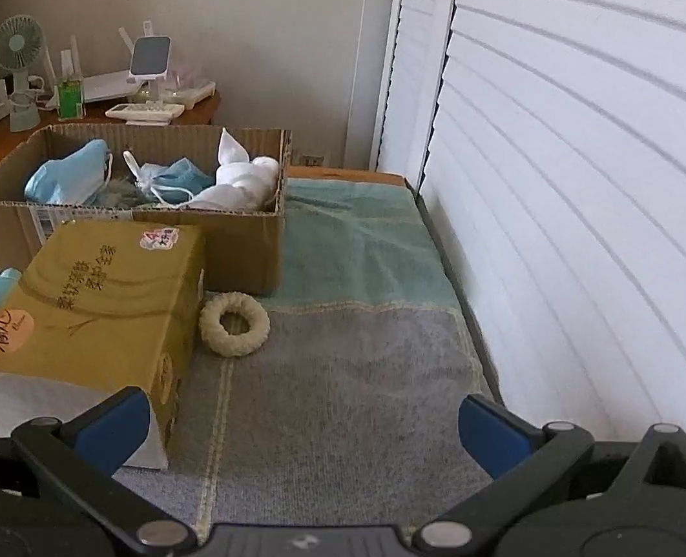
- point x=119, y=331 z-depth: 19 centimetres
- direct distance point x=300, y=194–point x=602, y=426: 33 centimetres
- Euclidean point x=267, y=269–point x=305, y=78: 75 centimetres
- which nearer point x=267, y=269 vs point x=393, y=156: point x=267, y=269
- point x=300, y=194 distance to camera: 43 centimetres
- distance from camera to point x=667, y=380: 14 centimetres
- point x=667, y=380–point x=393, y=156 distance: 73 centimetres
